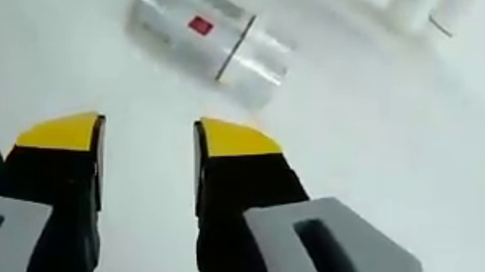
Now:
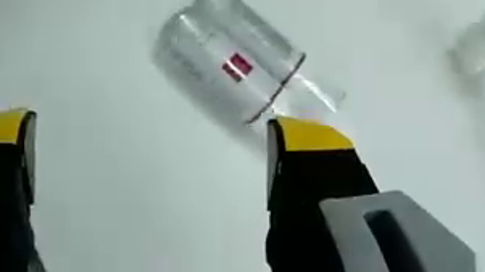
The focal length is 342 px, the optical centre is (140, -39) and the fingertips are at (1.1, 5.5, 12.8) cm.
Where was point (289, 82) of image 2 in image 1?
[247, 36]
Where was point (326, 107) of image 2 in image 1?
[282, 53]
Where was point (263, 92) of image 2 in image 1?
[225, 46]
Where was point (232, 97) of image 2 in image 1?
[197, 54]
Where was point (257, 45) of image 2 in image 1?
[212, 11]
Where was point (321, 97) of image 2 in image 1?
[277, 46]
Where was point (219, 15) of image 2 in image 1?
out of view
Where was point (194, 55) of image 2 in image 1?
[158, 24]
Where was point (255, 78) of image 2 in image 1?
[216, 34]
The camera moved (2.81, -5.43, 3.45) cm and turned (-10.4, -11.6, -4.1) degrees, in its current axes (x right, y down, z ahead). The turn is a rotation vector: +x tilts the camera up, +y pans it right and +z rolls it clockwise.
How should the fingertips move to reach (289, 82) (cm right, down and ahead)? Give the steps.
Same point in image 1: (247, 36)
Lens distortion: too large to triangulate
Depth by eye ≈ 18.5 cm
Right of the camera ≈ 9.1 cm
Down from the camera ≈ 7.4 cm
From the fingertips = (right, down, depth) - fingertips = (9.1, 7.4, 18.5) - (1.1, 5.5, 12.8) = (8.0, 1.9, 5.7) cm
Would closing now pinch that exact spot? no
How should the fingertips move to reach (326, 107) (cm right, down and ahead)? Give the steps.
Same point in image 1: (282, 53)
Lens distortion: too large to triangulate
Depth by eye ≈ 17.7 cm
Right of the camera ≈ 11.6 cm
Down from the camera ≈ 9.1 cm
From the fingertips = (right, down, depth) - fingertips = (11.6, 9.1, 17.7) - (1.1, 5.5, 12.8) = (10.5, 3.6, 4.9) cm
Would closing now pinch that exact spot? no
